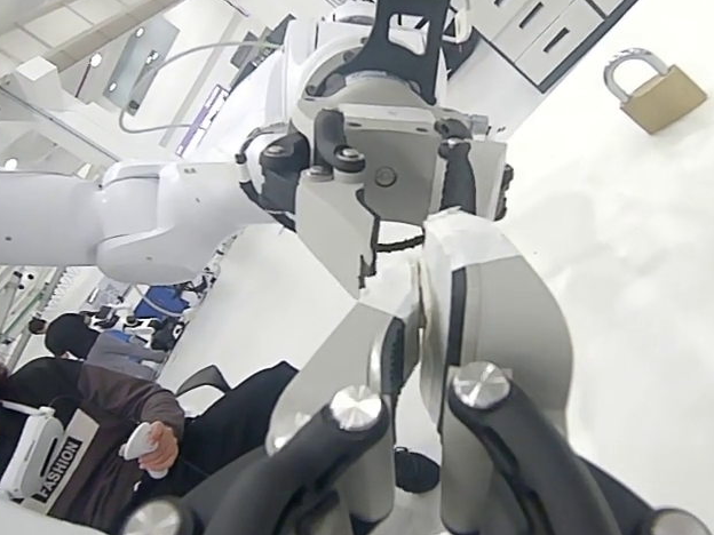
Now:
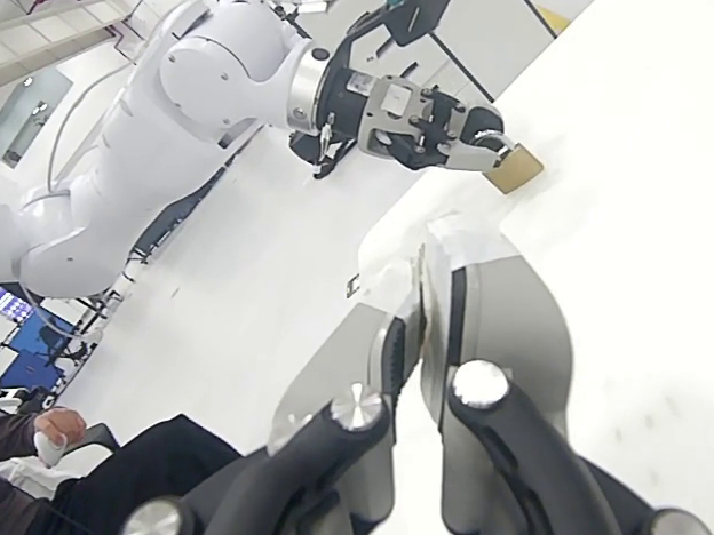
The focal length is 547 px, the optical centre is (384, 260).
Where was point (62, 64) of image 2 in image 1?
[168, 12]
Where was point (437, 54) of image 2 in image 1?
out of view
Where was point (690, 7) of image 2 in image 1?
out of view
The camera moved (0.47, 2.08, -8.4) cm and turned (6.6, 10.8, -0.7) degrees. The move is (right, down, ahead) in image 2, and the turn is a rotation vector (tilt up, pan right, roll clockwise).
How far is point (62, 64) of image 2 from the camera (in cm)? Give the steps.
Match in image 1: (168, 12)
Lens distortion: too large to triangulate
Depth ≈ 569.5 cm
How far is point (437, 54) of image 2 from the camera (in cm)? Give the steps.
Match in image 1: out of view, so can't triangulate
Depth ≈ 239.0 cm
